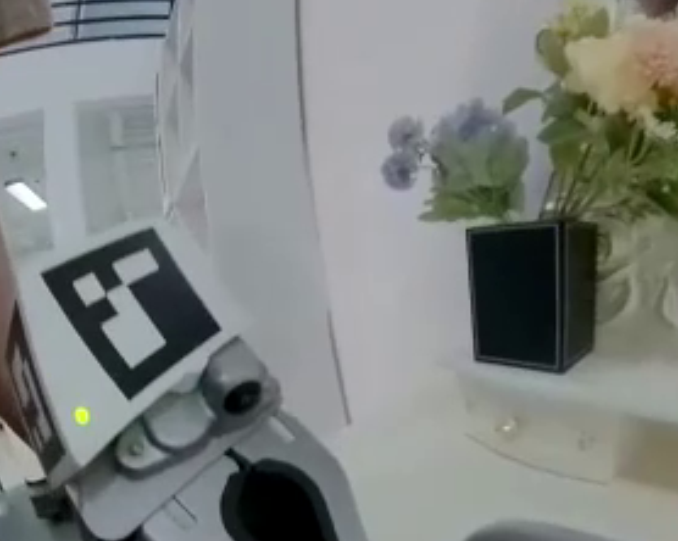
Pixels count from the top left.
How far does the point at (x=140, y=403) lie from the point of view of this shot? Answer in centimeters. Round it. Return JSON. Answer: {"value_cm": 12}
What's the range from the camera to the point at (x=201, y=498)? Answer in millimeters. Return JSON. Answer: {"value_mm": 132}
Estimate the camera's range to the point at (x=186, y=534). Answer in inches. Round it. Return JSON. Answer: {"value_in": 5}
